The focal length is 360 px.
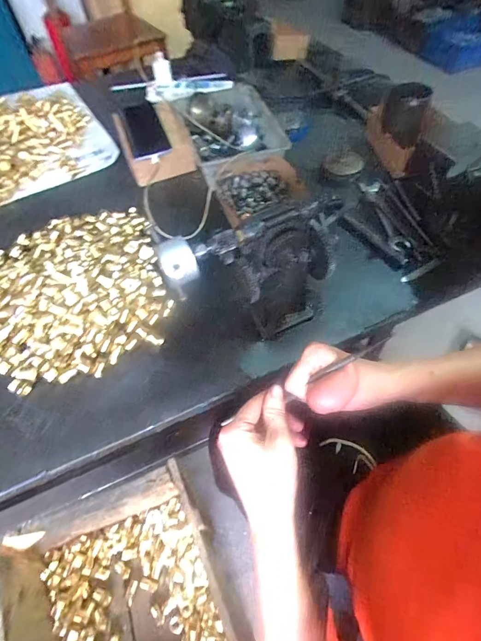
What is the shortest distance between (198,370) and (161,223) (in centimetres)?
34.3

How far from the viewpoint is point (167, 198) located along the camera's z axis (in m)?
0.696

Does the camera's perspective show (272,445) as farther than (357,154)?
No

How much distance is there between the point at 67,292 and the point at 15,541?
1.040ft

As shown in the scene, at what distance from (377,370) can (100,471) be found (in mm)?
345

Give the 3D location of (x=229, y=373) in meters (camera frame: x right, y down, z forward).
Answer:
(-0.014, 0.070, 0.479)

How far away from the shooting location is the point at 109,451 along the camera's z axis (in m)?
0.445

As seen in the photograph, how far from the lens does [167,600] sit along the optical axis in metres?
0.499

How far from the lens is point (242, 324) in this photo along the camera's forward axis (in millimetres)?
512

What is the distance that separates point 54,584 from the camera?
1.608 ft

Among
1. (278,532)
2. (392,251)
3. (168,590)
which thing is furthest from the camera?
(392,251)

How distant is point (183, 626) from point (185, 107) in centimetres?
87.0

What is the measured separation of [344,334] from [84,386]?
360 mm

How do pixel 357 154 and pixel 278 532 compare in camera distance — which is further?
pixel 357 154

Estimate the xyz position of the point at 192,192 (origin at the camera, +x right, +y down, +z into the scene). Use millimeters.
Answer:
(-92, -246, 698)

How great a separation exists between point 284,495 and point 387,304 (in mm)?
349

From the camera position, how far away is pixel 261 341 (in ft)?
1.666

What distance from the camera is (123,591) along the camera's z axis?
0.510 m

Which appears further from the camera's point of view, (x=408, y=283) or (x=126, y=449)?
(x=408, y=283)

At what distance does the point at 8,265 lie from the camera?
58.3cm

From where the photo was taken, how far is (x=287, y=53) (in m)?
0.919

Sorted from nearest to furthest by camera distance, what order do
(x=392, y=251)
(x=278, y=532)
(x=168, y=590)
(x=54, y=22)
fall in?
(x=278, y=532) → (x=168, y=590) → (x=392, y=251) → (x=54, y=22)

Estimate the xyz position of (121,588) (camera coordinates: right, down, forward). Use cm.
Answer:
(-16.8, 37.8, 51.2)
